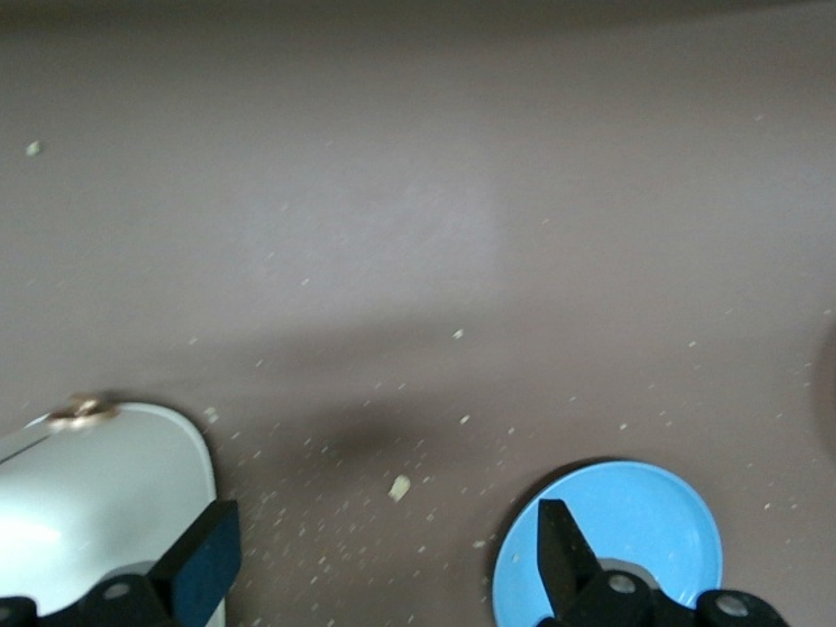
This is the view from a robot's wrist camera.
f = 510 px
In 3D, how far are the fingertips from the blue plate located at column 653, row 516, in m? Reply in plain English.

Around 0.358 meters, I'd say.

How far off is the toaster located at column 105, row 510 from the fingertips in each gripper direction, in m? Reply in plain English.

Go 0.144 meters left, 0.038 meters down and 0.077 meters forward.

